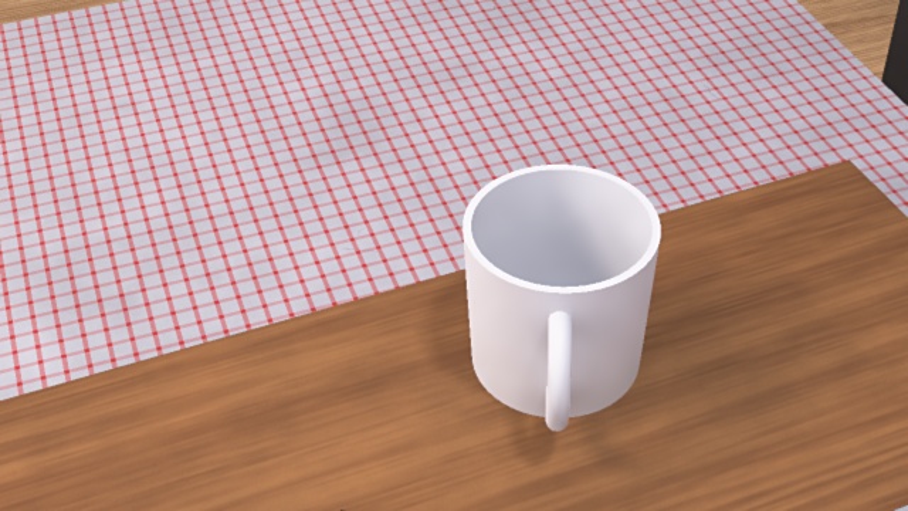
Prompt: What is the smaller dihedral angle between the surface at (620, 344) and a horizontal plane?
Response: ~88°

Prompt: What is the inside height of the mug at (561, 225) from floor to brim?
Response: ~79 mm

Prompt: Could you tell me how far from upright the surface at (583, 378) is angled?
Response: ~2°

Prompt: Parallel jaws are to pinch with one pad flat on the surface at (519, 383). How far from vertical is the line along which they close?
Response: ~88°

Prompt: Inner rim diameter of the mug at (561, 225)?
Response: ~81 mm

